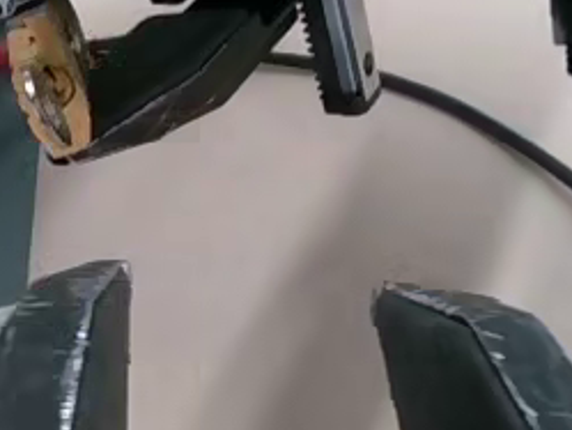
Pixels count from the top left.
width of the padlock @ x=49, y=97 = 1.2 cm
